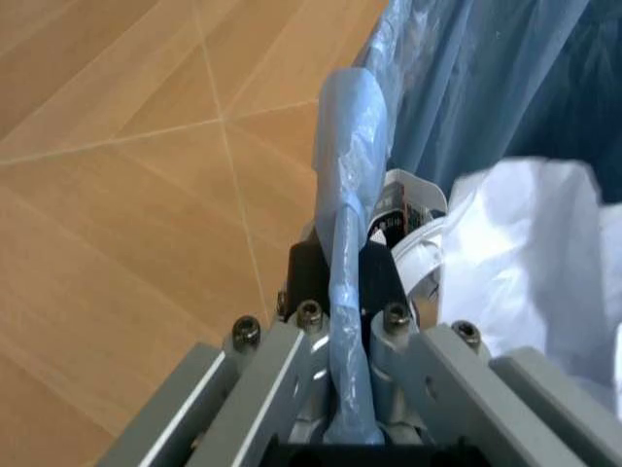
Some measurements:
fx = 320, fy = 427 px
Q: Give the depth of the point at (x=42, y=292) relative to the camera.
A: Maybe 46.8 centimeters.
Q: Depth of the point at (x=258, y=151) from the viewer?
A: Roughly 63.7 centimeters from the viewpoint.
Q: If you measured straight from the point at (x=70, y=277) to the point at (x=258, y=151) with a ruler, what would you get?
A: I'd say 35.3 centimeters.
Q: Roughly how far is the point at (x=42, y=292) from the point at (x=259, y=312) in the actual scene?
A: Best guess: 32.4 centimeters.
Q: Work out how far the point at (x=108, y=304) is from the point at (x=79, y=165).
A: About 22.5 centimeters.
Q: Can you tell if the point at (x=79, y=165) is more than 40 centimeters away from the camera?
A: yes
